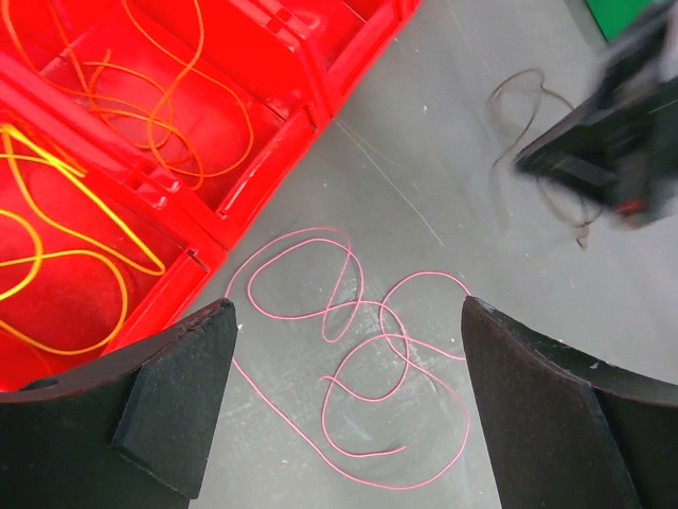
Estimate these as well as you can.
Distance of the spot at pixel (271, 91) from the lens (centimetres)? 29.1
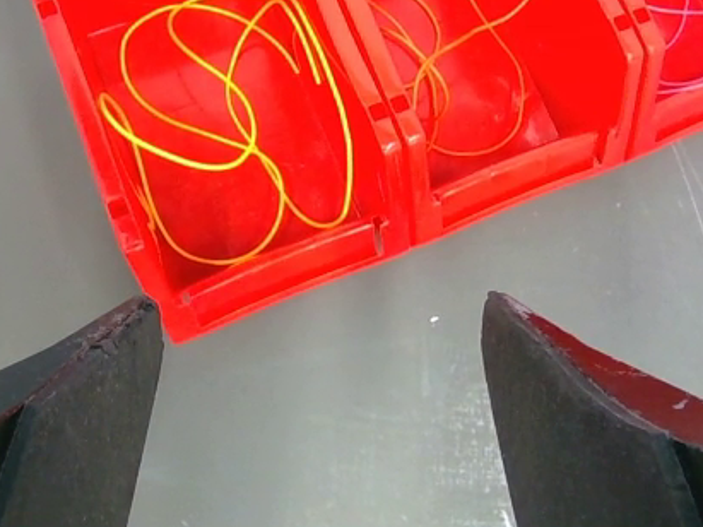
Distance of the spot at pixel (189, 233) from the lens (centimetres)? 33.5
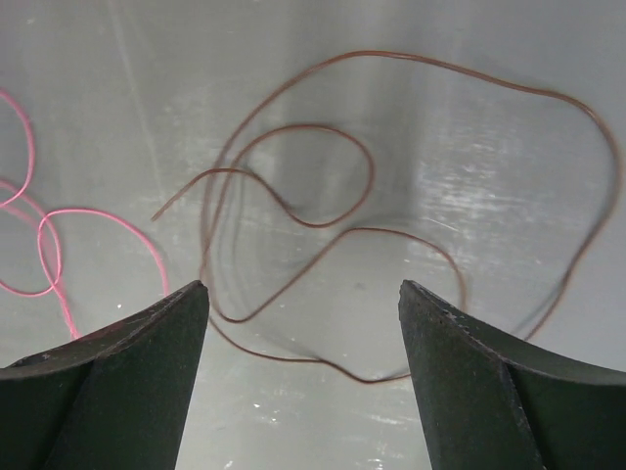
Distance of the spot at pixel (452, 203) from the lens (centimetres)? 18.9
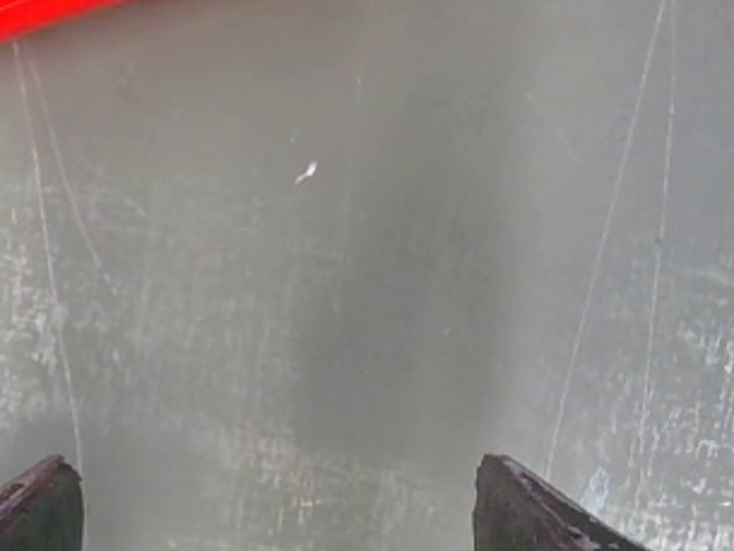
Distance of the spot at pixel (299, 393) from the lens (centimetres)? 24.3
